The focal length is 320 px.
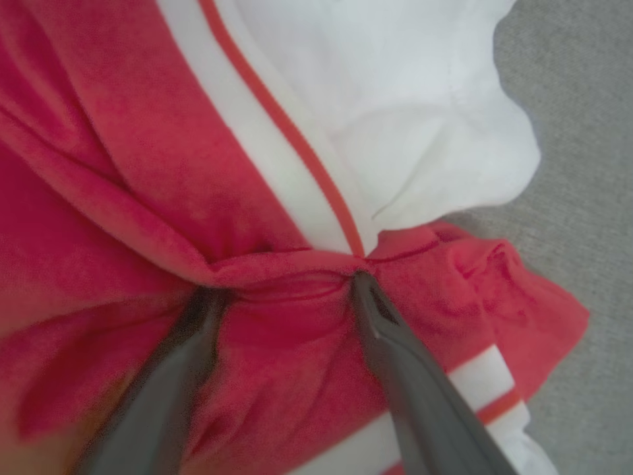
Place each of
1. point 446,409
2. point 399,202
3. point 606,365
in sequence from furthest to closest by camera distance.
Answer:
point 606,365 > point 399,202 > point 446,409

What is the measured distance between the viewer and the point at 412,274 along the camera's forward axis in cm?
10.1

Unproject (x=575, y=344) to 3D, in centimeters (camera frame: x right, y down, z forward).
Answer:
(9.1, 3.8, 12.0)

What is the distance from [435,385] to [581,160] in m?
0.103

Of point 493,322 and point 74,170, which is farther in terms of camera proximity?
point 493,322

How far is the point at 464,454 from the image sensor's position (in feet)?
0.190

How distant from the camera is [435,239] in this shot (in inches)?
4.06

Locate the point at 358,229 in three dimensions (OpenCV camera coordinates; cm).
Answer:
(1.2, -0.3, 9.7)

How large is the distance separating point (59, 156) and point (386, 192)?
92 mm

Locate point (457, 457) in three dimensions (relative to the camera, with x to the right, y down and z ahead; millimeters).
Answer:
(24, 38, 58)

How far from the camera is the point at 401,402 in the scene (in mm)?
73

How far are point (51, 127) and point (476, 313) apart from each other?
0.430ft

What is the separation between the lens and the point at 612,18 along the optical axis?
0.403ft

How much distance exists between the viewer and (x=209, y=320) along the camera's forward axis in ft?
0.275

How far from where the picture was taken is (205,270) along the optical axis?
85 mm

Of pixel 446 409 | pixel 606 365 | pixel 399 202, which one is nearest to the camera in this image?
pixel 446 409

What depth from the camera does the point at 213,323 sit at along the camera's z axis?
86 millimetres

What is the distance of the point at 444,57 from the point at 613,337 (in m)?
0.118

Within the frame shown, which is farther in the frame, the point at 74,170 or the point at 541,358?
the point at 541,358

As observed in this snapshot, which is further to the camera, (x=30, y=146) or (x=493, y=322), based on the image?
(x=493, y=322)

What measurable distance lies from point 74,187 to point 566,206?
0.501ft

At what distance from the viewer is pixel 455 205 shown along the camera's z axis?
0.102 m

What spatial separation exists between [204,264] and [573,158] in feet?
0.422
